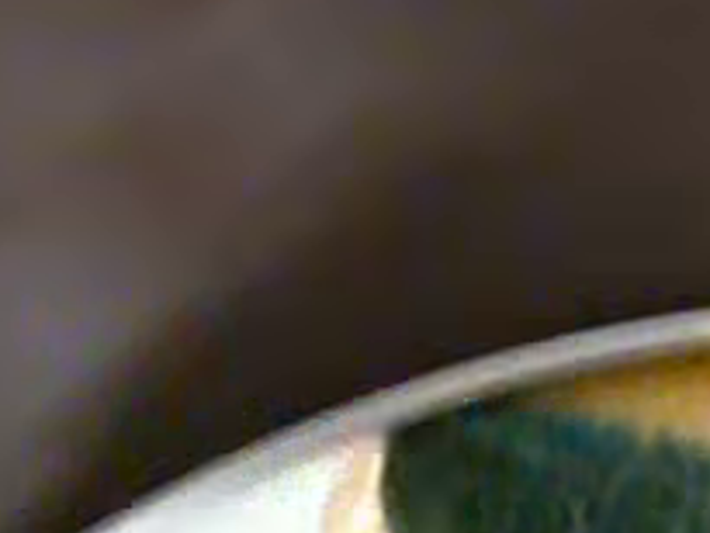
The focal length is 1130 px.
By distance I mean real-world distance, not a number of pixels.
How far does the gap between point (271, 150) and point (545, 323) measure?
0.025 meters

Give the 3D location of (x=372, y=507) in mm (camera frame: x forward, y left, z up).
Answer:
(97, -2, -21)

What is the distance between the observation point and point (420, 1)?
0.085 metres

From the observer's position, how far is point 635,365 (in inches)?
3.42

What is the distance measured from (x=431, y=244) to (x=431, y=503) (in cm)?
2.1

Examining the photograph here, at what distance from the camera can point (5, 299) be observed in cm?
9.3

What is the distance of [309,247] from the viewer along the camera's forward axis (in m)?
0.091

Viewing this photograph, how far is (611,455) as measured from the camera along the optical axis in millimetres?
83

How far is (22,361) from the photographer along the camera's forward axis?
0.094 meters

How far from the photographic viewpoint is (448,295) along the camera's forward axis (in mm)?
92

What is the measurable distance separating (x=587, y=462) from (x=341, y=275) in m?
0.025

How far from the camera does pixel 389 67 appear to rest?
0.285ft

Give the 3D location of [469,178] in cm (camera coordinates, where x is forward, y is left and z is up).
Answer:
(8.9, -0.9, 0.7)

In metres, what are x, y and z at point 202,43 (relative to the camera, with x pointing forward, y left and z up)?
(0.087, 0.010, 0.016)

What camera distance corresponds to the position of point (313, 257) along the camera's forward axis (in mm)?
91

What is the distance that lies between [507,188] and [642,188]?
0.036ft
